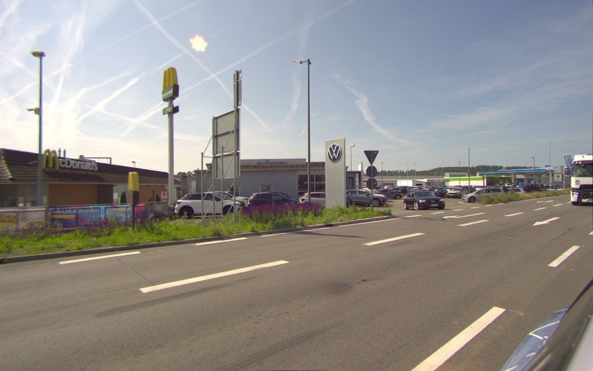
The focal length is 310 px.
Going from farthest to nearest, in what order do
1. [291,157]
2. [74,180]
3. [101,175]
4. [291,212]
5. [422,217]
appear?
[291,157], [101,175], [74,180], [422,217], [291,212]

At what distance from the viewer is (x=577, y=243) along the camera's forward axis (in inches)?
310

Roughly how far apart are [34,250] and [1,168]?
13178 millimetres

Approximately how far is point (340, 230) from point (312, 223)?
129 cm

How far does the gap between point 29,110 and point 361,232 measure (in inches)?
593

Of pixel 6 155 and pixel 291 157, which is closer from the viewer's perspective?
pixel 6 155

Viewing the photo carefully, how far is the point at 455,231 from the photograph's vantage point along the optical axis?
10284 millimetres

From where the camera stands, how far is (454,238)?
865 cm

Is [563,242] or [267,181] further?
[267,181]

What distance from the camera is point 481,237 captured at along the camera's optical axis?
879cm

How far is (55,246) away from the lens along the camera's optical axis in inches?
294

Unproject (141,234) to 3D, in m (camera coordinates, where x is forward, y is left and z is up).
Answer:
(8.62, 4.24, -1.42)

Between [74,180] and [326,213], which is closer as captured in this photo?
[326,213]

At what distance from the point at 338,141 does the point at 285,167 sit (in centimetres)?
1955

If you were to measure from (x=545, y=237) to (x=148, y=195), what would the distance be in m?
40.0

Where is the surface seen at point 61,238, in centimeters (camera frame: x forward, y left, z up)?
(856, 646, -153)

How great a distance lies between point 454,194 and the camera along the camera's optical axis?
49380 mm

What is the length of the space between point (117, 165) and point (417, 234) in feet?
98.9

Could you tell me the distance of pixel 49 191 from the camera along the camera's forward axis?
2116cm

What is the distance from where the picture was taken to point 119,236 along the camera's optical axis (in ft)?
28.1

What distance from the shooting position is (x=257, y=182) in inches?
1152

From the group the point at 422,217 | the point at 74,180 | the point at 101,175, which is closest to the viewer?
the point at 422,217

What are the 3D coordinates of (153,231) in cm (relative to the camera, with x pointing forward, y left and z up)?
(895, 404, -139)
